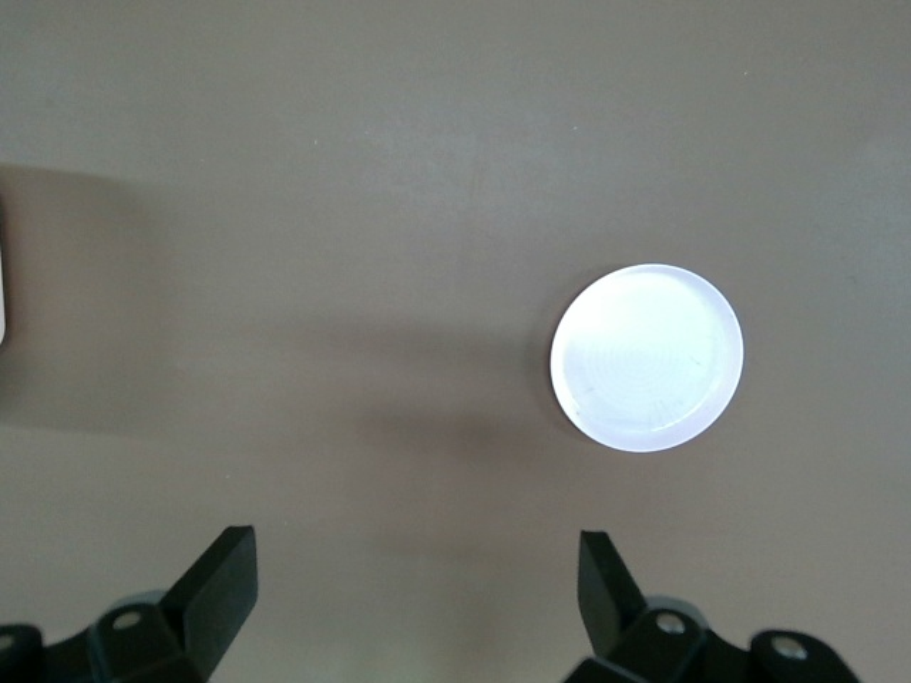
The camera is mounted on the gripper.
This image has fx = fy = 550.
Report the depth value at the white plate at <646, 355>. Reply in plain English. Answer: The camera's distance to the white plate at <646, 355> comes out to 54.3 cm.
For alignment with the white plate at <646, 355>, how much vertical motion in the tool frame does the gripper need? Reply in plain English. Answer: The gripper-frame vertical offset from the gripper line to the white plate at <646, 355> comes out to 0.5 cm up.
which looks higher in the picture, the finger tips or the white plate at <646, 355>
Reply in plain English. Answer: The white plate at <646, 355> is higher in the picture.
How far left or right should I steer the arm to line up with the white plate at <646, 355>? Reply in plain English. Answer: To be in line with the white plate at <646, 355>, the fingertips should slide 20.0 cm right.
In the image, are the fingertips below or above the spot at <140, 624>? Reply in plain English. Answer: The fingertips appear above the spot at <140, 624> in the image.
